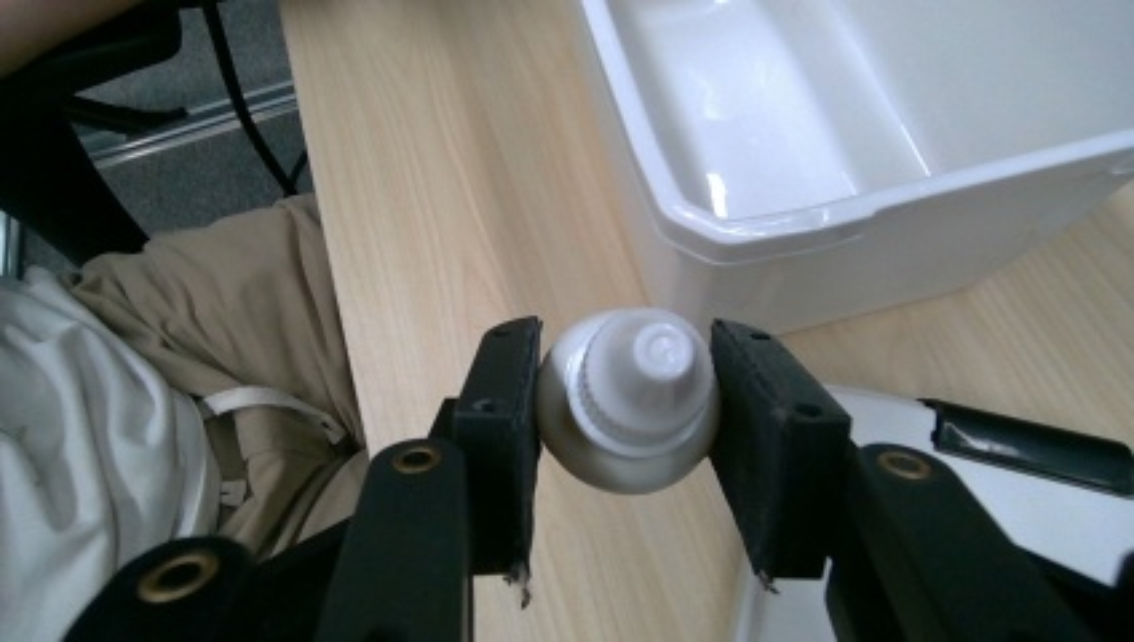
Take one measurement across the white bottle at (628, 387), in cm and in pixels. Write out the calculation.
Actual size ≈ 2.9 cm
Edges: (628, 308), (628, 493)
Size in pixels = 493 - 308 = 185 px
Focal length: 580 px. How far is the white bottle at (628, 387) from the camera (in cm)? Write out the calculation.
Distance from the camera = focal length * actual size / size in pixels = 580 * 2.9 / 185 = 9.1 cm
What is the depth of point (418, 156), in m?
0.333
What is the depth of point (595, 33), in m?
0.180
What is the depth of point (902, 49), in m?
0.305
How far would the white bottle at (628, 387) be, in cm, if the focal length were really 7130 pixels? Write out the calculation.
Distance from the camera = focal length * actual size / size in pixels = 7130 * 2.9 / 185 = 111.8 cm
